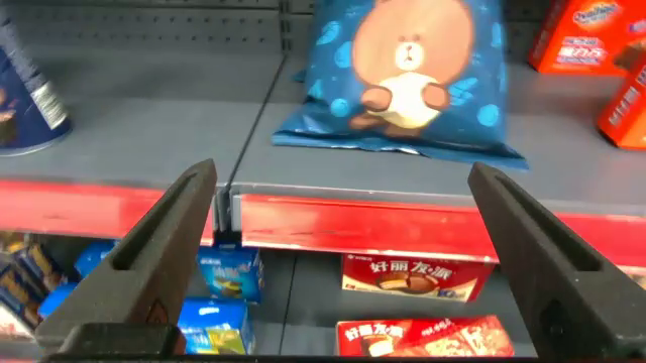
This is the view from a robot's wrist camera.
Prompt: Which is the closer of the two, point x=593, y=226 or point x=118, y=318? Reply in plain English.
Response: Of point x=118, y=318 and point x=593, y=226, the one nearer the lens is point x=118, y=318.

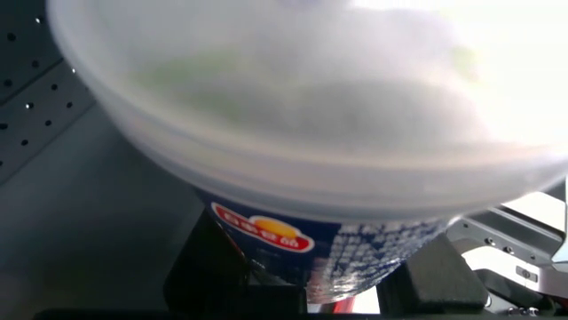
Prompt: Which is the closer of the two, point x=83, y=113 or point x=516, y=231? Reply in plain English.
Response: Of point x=516, y=231 and point x=83, y=113, the one nearer the lens is point x=83, y=113.

